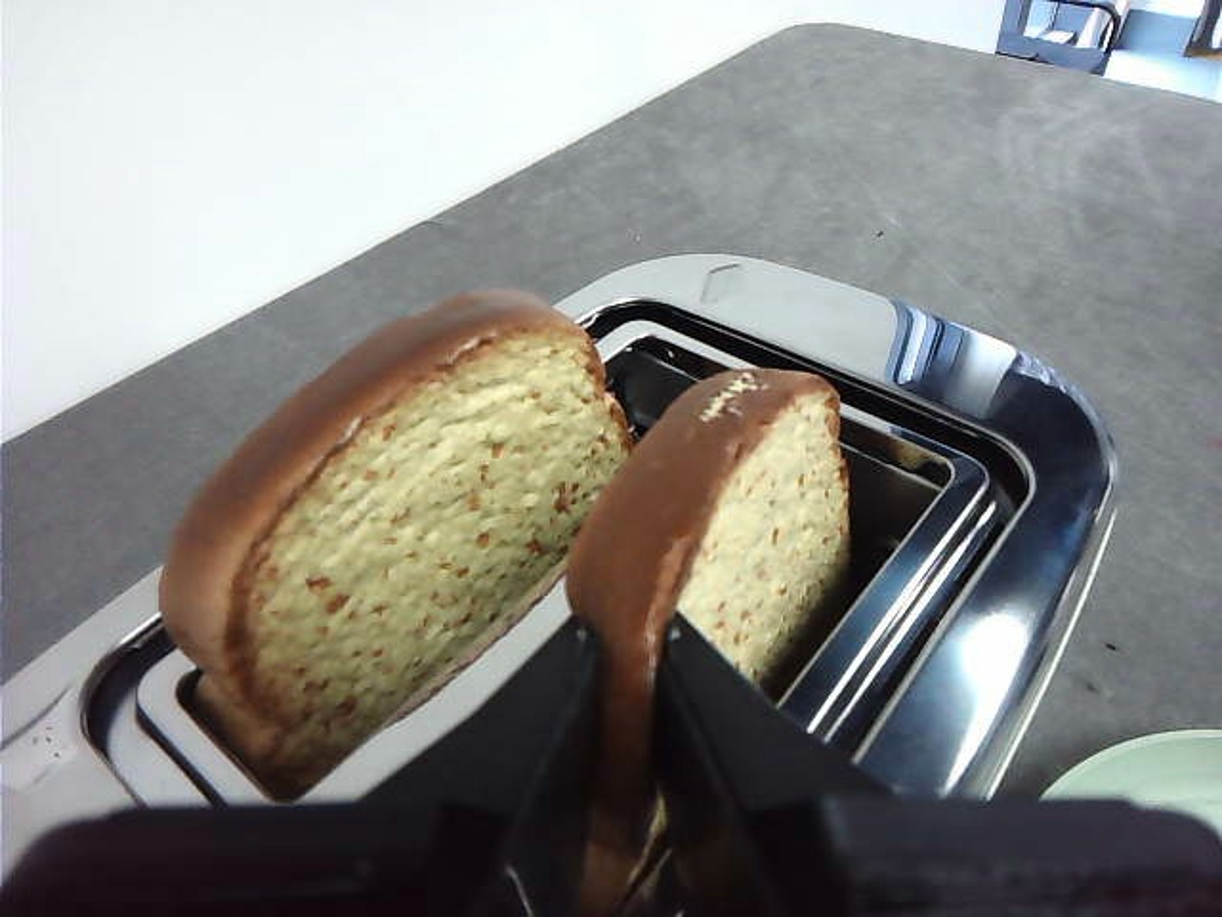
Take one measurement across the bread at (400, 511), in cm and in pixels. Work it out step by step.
Physical size ≈ 10.4 cm
Endpoints: (198, 688), (591, 345)
Size in pixels = √((591 - 198)² + (688 - 345)²) = 522 px
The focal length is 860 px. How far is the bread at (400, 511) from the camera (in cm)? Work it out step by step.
Depth = focal length × physical size / size in pixels = 860 × 10.4 / 522 = 17.1 cm
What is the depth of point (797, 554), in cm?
16.5
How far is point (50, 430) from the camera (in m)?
0.52
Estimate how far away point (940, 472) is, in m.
0.20
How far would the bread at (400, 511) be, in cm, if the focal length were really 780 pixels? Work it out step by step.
Depth = focal length × physical size / size in pixels = 780 × 10.4 / 522 = 15.5 cm
